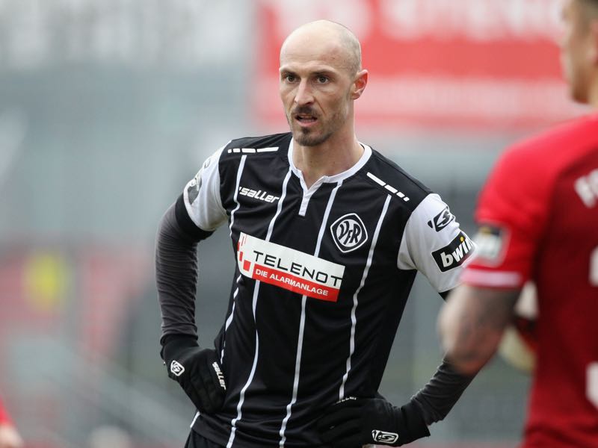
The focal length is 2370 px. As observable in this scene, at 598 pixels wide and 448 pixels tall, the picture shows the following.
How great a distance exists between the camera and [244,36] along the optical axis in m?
32.6

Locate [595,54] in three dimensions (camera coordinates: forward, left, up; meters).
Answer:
(4.93, -0.62, 0.35)

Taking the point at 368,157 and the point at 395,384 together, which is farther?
the point at 395,384

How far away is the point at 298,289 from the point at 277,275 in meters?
0.10

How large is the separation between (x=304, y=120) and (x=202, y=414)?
1087mm

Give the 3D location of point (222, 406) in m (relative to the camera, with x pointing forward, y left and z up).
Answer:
(7.84, 0.25, -0.60)

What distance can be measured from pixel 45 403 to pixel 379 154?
2026 cm

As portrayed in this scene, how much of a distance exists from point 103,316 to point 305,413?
2307cm

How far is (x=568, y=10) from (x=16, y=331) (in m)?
25.8

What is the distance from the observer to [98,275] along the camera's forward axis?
102 ft

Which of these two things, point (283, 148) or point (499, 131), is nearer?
point (283, 148)

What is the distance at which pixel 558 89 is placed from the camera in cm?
3347

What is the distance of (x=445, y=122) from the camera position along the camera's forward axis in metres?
33.0

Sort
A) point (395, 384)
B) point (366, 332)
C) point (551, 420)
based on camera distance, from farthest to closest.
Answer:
point (395, 384) > point (366, 332) > point (551, 420)

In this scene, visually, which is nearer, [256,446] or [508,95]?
[256,446]

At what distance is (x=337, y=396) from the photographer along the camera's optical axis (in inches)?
297

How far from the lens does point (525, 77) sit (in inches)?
1315

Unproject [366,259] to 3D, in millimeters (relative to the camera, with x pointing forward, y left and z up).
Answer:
(7488, -213, -112)

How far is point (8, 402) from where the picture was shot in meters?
27.9

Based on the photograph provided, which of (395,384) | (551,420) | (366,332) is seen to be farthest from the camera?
(395,384)

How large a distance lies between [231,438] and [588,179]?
301 centimetres

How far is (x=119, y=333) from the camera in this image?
1169 inches

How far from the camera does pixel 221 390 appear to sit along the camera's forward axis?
25.6 ft
